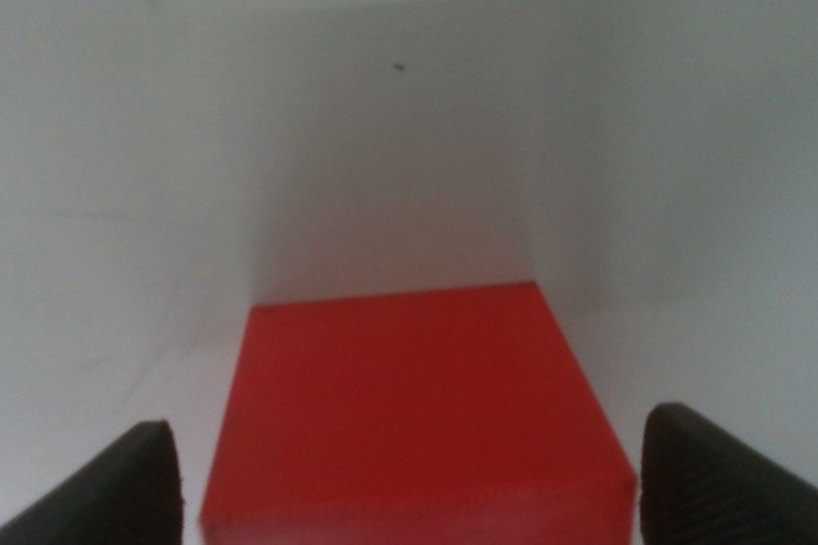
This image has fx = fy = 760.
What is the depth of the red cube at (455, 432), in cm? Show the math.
True size ~ 5.0 cm
Edges: (222, 432), (610, 432)
Apparent size = 610 - 222 = 388 px
Distance from the camera = focal length * true size / apparent size = 760 * 5.0 / 388 = 9.8 cm
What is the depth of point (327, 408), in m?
0.104
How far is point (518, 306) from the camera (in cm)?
12.8
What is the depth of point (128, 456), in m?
0.103
